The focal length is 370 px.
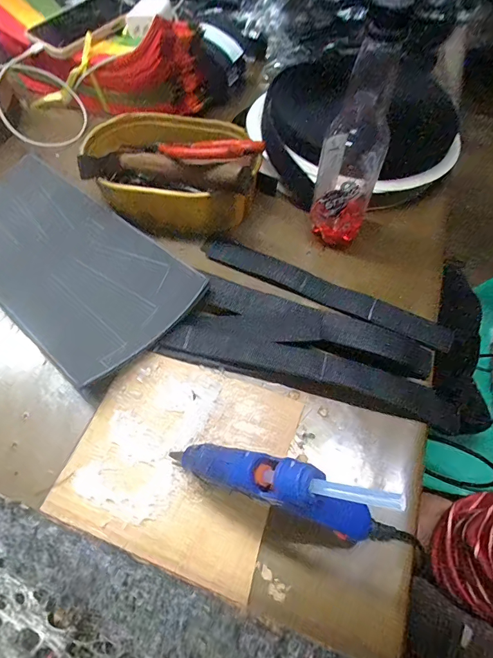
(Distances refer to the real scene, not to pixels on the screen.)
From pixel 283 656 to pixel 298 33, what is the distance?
2.211ft

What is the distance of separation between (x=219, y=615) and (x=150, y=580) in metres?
0.049

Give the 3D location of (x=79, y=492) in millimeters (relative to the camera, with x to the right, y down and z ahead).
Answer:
(-124, 121, 272)

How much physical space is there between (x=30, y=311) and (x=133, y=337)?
3.68 inches

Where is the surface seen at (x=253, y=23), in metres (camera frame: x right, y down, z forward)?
(0.011, -0.441, 0.530)

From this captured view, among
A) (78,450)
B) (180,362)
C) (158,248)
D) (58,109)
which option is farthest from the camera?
(58,109)

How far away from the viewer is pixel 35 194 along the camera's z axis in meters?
0.424

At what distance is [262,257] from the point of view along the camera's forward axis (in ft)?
1.269

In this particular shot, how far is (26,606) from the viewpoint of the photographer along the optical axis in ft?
0.746

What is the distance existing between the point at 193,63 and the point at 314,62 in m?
0.191

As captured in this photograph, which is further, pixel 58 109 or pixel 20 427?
pixel 58 109

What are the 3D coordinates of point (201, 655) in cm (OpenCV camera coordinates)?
(-2.7, 19.6, 22.0)

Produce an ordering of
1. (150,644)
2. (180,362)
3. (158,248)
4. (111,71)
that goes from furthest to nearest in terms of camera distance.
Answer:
(111,71) > (158,248) > (180,362) > (150,644)

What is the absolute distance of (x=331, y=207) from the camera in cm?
35.9

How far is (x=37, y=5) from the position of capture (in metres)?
0.496

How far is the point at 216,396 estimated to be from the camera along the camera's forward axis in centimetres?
30.9

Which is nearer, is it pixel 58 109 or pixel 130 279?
pixel 130 279

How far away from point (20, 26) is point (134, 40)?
0.497ft

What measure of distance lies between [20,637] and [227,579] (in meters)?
0.127

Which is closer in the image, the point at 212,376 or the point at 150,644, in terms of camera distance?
the point at 150,644

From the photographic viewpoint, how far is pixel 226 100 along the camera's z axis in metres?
0.546

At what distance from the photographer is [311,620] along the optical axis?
0.237 meters

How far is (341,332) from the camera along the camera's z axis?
1.070 ft
